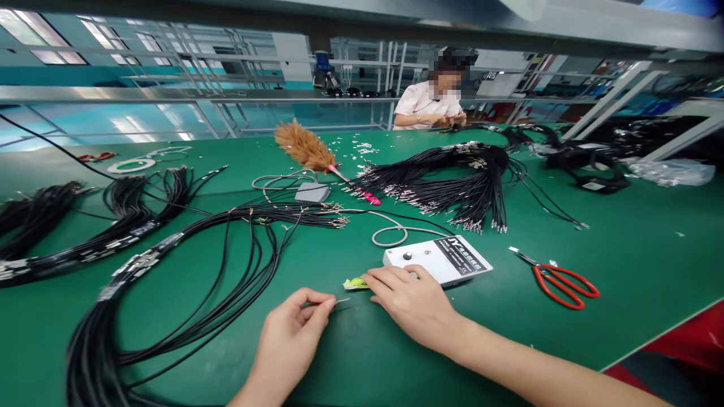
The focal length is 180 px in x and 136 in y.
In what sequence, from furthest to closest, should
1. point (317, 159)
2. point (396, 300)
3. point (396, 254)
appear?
point (317, 159) > point (396, 254) > point (396, 300)

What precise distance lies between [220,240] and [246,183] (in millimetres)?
273

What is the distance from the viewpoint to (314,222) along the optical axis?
41.7 cm

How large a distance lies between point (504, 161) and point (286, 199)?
26.99 inches

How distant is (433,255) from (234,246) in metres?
0.391

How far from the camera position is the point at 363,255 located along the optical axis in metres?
0.449

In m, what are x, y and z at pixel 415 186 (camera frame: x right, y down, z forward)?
(0.146, -0.072, 0.549)

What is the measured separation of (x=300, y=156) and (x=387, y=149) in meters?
0.395

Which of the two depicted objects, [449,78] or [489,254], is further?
[449,78]

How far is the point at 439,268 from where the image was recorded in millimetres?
286

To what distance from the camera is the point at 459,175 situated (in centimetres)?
65.9

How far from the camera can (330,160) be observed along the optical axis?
61.7 cm

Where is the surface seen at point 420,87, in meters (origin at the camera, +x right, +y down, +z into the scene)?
(0.311, -0.919, 1.057)

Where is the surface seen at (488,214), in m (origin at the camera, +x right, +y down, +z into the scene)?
(0.313, 0.036, 0.461)

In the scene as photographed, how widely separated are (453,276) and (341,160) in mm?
624

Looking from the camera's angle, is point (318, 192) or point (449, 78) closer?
point (318, 192)

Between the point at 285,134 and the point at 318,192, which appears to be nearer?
the point at 318,192

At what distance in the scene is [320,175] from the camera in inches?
23.71

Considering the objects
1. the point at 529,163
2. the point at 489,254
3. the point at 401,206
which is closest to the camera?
the point at 489,254

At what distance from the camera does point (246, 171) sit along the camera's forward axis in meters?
0.610

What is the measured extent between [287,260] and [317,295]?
258 millimetres

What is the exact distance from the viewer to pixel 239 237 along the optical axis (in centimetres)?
37.9

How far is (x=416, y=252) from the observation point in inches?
12.24
